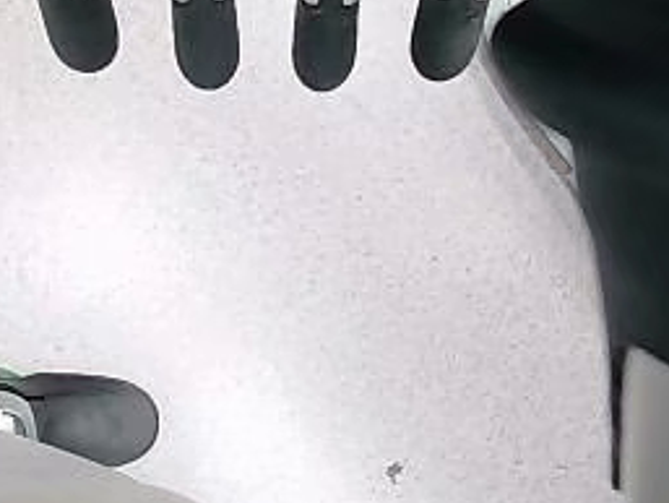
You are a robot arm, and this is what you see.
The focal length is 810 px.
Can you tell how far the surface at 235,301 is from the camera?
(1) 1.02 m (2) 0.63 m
2
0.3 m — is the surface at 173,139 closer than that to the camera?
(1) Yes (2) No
2
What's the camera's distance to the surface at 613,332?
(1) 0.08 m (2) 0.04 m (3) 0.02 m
1
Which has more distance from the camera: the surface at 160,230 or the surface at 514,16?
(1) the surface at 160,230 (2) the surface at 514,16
1
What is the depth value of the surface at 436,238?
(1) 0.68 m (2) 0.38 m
1
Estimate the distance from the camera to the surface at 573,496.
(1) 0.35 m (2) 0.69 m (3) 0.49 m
2
